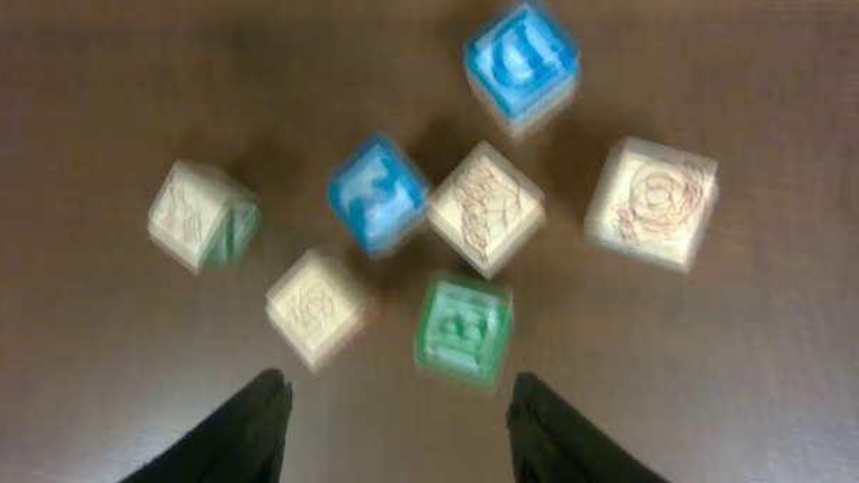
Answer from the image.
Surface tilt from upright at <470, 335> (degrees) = 88°
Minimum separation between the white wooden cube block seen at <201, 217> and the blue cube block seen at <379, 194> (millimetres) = 46 mm
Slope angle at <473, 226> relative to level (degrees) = 3°
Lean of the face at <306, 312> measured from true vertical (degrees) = 86°
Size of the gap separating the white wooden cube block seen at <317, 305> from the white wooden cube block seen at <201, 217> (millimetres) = 32 mm
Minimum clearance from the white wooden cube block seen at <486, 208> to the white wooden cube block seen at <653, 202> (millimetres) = 13 mm
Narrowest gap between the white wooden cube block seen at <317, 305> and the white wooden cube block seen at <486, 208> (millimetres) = 40 mm
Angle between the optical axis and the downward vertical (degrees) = 10°
